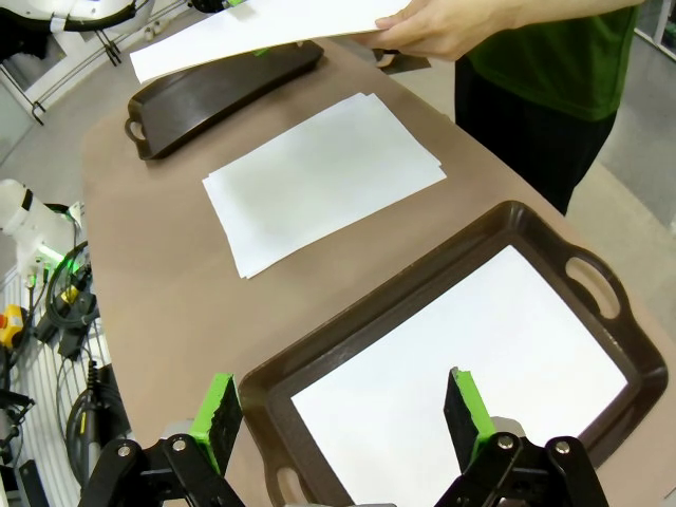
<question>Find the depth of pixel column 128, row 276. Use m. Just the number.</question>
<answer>0.520</answer>
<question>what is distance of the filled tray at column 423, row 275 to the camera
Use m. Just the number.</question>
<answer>0.401</answer>
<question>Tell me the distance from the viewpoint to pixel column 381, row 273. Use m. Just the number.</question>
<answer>0.431</answer>
